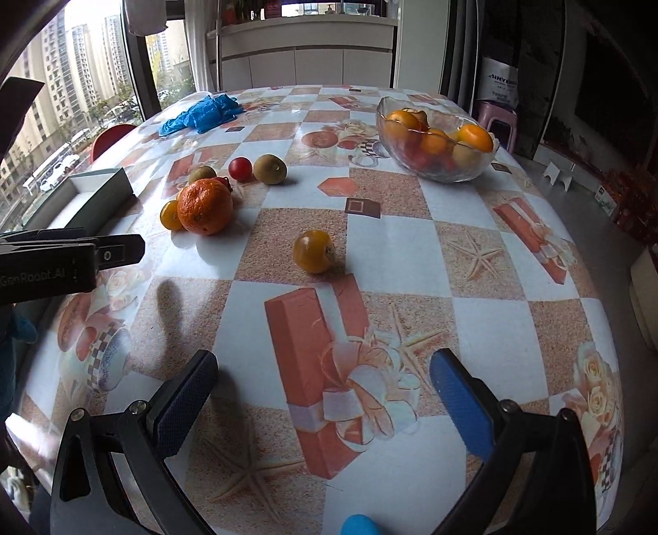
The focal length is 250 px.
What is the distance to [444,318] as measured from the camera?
0.412 ft

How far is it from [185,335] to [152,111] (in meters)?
1.509

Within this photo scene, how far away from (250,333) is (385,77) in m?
1.641

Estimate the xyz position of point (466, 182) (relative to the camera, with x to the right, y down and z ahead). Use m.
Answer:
(0.141, -0.097, 0.206)

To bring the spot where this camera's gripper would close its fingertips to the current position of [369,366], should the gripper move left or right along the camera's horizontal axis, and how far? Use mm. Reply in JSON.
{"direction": "right", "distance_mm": 21}

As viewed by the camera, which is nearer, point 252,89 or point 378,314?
point 378,314

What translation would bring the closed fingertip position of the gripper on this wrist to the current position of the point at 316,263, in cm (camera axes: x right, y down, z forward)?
(-0.5, -4.6, 0.2)

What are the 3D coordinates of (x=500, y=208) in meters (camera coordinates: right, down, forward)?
(0.163, -0.067, 0.184)

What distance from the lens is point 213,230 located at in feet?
0.508

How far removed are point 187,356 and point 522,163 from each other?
2390mm

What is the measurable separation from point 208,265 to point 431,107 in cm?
48.1

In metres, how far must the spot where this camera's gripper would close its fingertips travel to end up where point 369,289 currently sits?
0.041

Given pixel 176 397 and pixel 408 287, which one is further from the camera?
pixel 408 287

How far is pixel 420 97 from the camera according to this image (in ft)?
1.367

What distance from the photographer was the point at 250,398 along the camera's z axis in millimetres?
103

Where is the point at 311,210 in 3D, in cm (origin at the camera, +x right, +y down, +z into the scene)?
(-0.8, -5.1, 17.6)

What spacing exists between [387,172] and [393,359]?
170 millimetres

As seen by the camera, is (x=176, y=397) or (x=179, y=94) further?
(x=179, y=94)

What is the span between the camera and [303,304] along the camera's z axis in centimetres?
13.2

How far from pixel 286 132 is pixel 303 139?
0.037 metres

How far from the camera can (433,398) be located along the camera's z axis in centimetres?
10.1

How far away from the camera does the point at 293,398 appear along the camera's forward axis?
0.103 m

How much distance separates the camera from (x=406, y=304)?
0.131 m

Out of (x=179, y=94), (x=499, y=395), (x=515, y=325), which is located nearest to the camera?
(x=499, y=395)

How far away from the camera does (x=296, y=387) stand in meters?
0.107

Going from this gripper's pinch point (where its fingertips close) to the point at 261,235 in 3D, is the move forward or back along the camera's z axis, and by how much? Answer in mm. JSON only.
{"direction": "forward", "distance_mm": 33}

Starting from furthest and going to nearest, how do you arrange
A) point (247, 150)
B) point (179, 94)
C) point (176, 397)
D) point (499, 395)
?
point (179, 94), point (247, 150), point (499, 395), point (176, 397)
